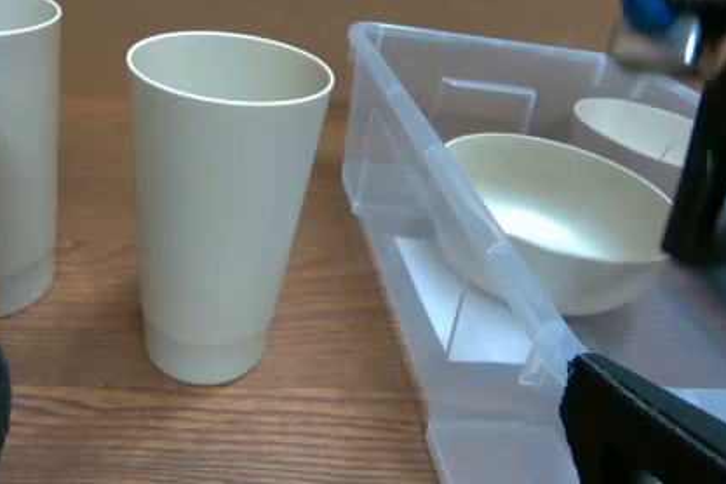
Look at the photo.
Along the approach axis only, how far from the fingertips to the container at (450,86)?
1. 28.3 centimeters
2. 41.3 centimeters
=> 2
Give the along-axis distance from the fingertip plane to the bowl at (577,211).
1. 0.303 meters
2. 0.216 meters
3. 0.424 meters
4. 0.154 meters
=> 1
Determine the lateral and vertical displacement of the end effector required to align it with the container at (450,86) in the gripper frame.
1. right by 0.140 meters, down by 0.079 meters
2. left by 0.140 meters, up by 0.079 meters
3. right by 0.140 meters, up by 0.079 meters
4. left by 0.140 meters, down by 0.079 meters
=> 1
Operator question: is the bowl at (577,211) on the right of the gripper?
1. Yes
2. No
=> 1
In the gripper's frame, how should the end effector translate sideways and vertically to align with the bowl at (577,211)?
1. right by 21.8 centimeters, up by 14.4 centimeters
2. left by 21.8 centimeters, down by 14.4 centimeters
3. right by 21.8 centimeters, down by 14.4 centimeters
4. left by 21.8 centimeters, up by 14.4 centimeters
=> 3
